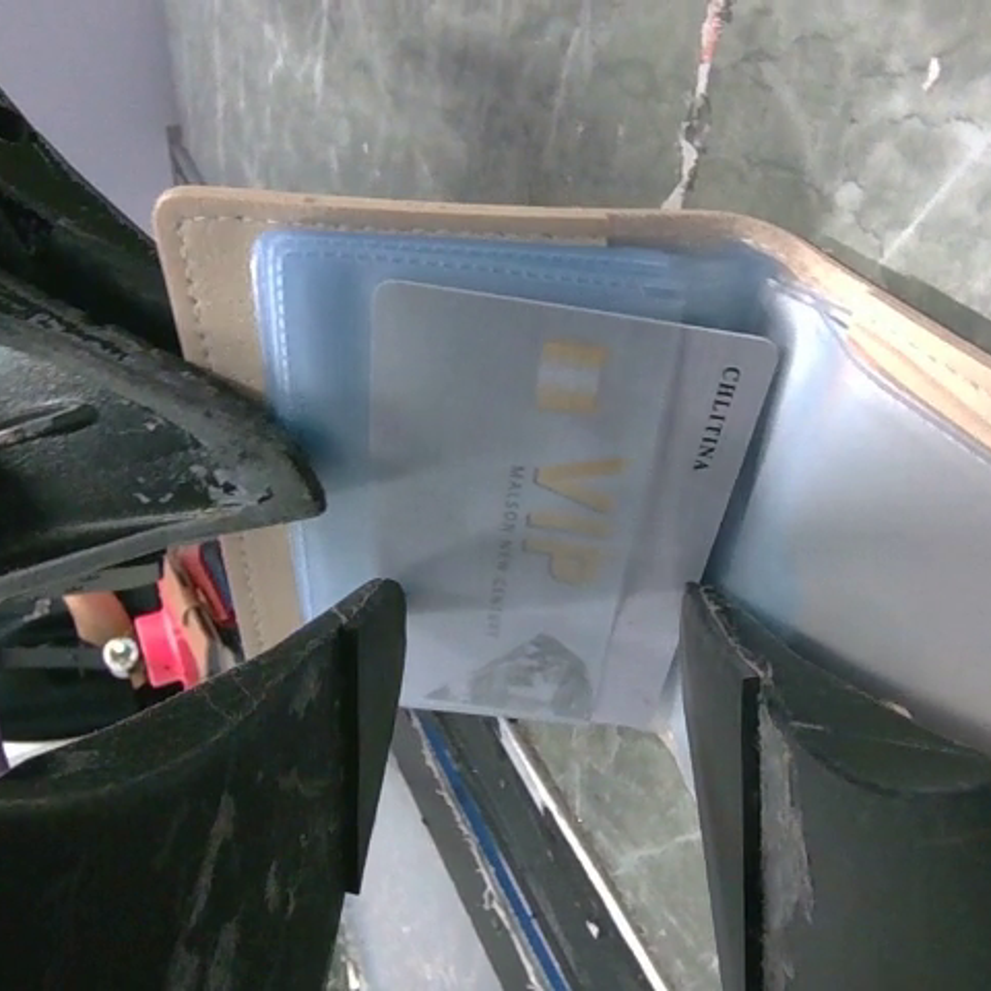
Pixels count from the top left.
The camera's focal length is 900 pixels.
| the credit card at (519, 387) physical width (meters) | 0.042 |
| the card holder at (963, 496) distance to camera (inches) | 4.0 |
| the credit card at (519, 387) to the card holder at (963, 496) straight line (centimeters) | 5.9 |
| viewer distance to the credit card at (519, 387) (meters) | 0.126 |
